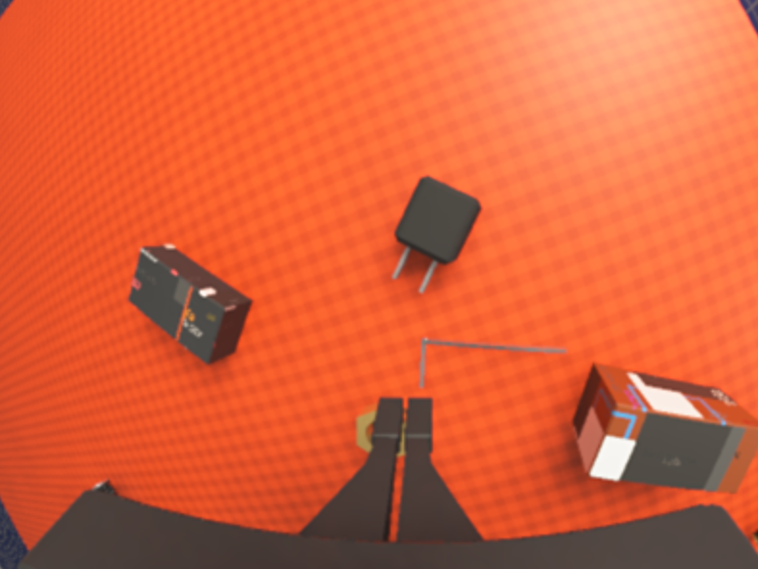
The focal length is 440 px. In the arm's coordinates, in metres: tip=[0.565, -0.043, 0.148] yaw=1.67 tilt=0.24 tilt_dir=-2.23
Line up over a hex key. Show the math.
Hex key: pixel (480, 346)
Going straight down, the gripper lands at: (435, 355)
Offset right in the picture ≈ 0.021 m
Offset up in the picture ≈ 0.005 m
Picture right, in the arm's axes = (cos(yaw), sin(yaw)) = (cos(1.67), sin(1.67)) = (-0.099, 0.995)
Picture up, in the arm's axes = (-sin(yaw), cos(yaw)) = (-0.995, -0.099)
Move = offset right × picture right + offset up × picture up = 0.021 × (-0.099, 0.995) + 0.005 × (-0.995, -0.099) = (-0.007, 0.020) m
New position = tip + move = (0.565, -0.043) + (-0.007, 0.020) = (0.558, -0.023) m
Distance to move = √((-0.007)² + 0.020²) = 0.021 m
Lined up before moving (within 0.02 m)? 0.021 ≥ 0.02, so no
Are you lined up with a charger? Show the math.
Charger: pixel (435, 223)
Going straight down, the gripper lands at: (435, 355)
Offset right in the picture ≈ 0.005 m
Offset up in the picture ≈ 0.060 m
Picture right, in the arm's axes = (cos(yaw), sin(yaw)) = (cos(1.67), sin(1.67)) = (-0.099, 0.995)
Picture up, in the arm's axes = (-sin(yaw), cos(yaw)) = (-0.995, -0.099)
Move = offset right × picture right + offset up × picture up = 0.005 × (-0.099, 0.995) + 0.060 × (-0.995, -0.099) = (-0.060, -0.001) m
New position = tip + move = (0.565, -0.043) + (-0.060, -0.001) = (0.505, -0.044) m
Distance to move = √((-0.060)² + (-0.001)²) = 0.060 m
Lined up (within 0.02 m)? 0.060 ≥ 0.02, so no
